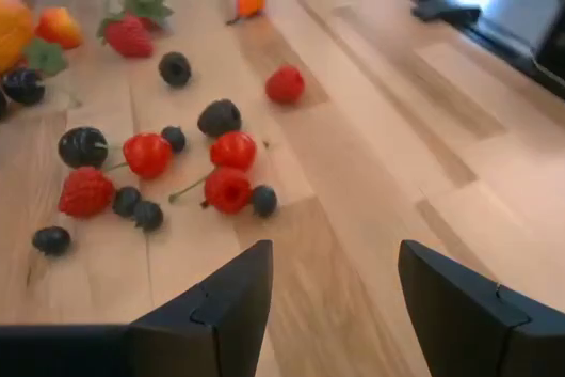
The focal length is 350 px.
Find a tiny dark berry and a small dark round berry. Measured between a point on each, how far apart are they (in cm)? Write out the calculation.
Tiny dark berry: pixel (148, 214), depth ≈ 16.8 cm
Small dark round berry: pixel (50, 240), depth ≈ 16.1 cm
Gap across the image ≈ 4.5 cm
Depth gap = 16.8 − 16.1 = 0.7 cm
Distance = √(gap across the image² + depth gap²) = √(4.5² + 0.7²) = 4.6 cm
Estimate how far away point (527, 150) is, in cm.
20.2
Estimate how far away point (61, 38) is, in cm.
29.2
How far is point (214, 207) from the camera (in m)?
0.179
